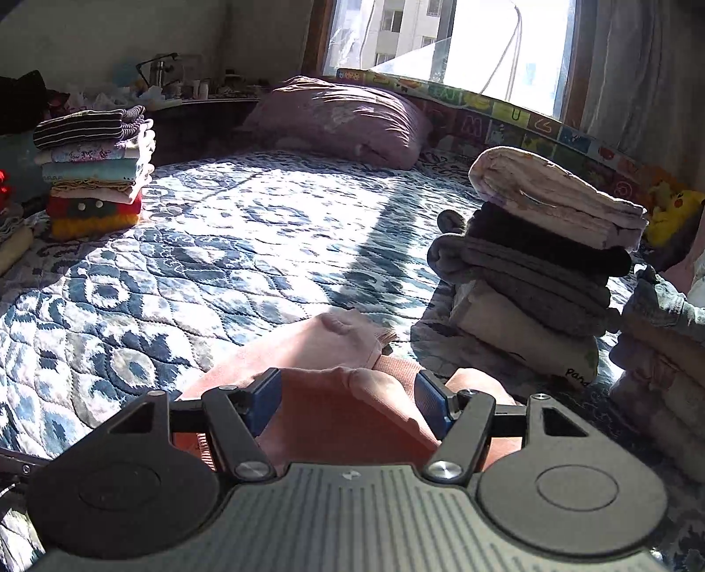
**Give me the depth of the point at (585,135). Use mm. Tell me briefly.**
From where the picture was taken, the point at (585,135) is about 1097 mm away.

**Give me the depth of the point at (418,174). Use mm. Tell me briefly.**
From where the picture was taken, the point at (418,174) is about 1107 mm away.

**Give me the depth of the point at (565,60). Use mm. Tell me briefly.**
From where the picture was taken, the point at (565,60) is about 1020 mm away.

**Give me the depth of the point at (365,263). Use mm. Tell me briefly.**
From where the picture was taken, the point at (365,263) is about 446 mm away.

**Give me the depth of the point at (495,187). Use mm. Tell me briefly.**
From where the picture was taken, the point at (495,187) is about 340 mm away.

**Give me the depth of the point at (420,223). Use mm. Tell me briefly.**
From where the picture was taken, the point at (420,223) is about 642 mm away.

